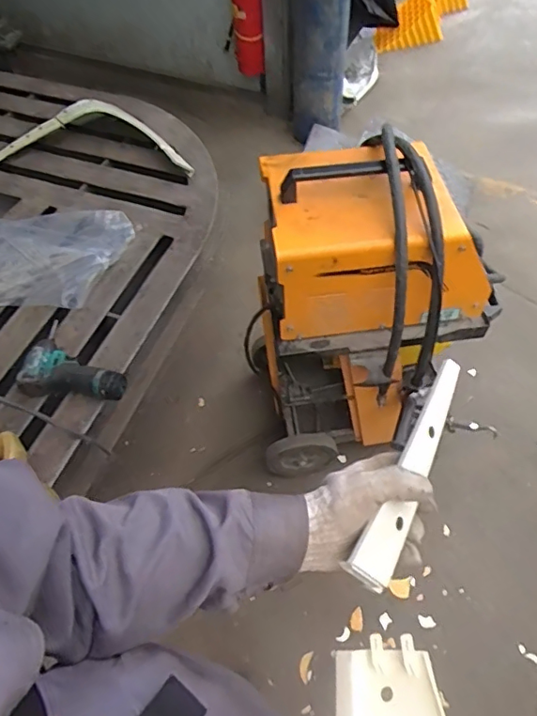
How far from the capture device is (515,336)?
1.716 m

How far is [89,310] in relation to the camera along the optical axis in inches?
47.09

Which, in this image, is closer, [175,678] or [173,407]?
[175,678]

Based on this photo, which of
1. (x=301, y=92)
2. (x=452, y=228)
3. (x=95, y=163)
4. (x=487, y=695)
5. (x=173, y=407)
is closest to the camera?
(x=452, y=228)

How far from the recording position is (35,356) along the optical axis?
3.507 ft

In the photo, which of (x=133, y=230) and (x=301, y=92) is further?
(x=301, y=92)

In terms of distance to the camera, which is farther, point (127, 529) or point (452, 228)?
point (452, 228)

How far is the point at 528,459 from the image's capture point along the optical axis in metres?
1.524

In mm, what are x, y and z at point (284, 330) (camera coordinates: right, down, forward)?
(33, -56, 1030)

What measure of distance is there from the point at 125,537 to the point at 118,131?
1352 millimetres

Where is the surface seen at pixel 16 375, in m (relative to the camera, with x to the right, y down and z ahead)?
(-0.490, 0.031, 1.057)

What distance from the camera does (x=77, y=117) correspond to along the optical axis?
1469 millimetres

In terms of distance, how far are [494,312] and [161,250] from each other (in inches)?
31.33

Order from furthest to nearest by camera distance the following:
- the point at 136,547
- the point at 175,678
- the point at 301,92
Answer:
the point at 301,92, the point at 136,547, the point at 175,678

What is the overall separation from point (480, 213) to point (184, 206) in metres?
1.279

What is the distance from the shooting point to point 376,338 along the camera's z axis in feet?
3.448

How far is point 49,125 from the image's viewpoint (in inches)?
57.32

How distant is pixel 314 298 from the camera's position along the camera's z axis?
0.962 meters

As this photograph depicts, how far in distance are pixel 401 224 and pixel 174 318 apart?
26.02 inches

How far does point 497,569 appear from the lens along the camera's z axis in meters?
1.381

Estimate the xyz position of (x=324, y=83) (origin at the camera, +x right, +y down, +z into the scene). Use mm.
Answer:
(230, -1132, 2086)

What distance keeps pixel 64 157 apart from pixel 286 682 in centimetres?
144.2

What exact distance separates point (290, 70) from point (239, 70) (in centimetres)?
24.7
